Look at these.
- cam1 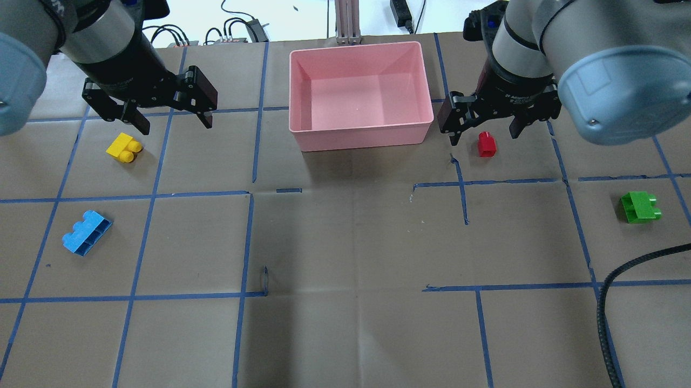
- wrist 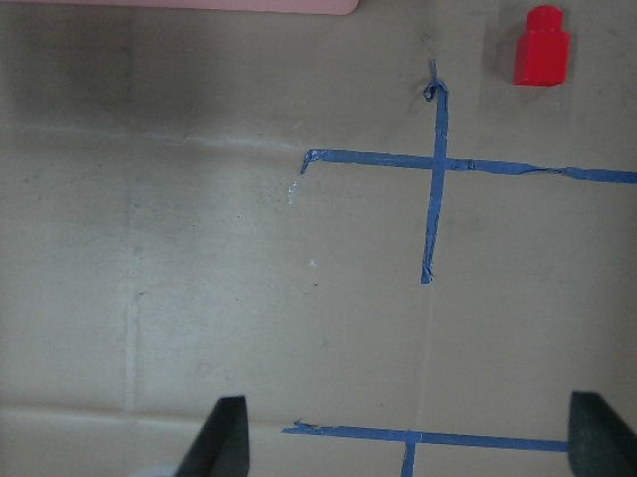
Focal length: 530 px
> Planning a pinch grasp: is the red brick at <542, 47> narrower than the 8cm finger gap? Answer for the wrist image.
Yes
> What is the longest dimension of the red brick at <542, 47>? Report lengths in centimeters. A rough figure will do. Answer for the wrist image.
About 6cm
